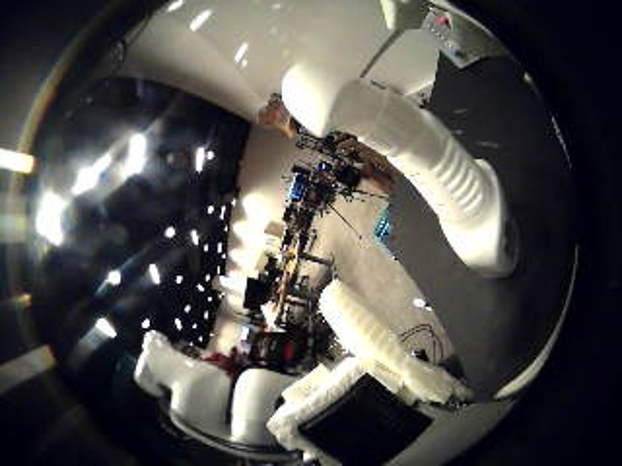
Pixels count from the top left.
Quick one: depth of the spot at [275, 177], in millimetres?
5421 mm
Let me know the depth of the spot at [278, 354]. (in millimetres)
1674 mm
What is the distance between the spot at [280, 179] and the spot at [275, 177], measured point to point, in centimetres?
24.8 cm
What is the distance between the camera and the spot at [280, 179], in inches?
213.5 in
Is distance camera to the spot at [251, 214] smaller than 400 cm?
no
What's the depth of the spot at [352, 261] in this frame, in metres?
1.974 m
